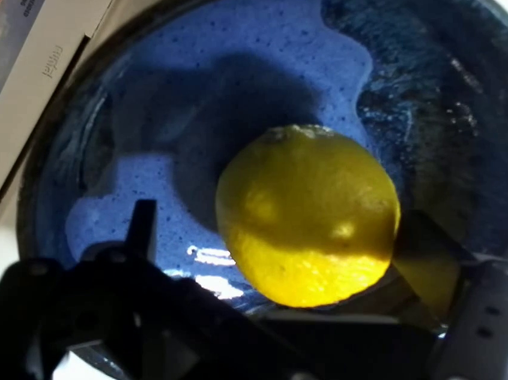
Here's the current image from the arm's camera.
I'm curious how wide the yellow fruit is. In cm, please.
6.3

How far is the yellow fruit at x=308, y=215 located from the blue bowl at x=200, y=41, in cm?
7.1

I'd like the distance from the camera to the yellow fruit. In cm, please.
14.8

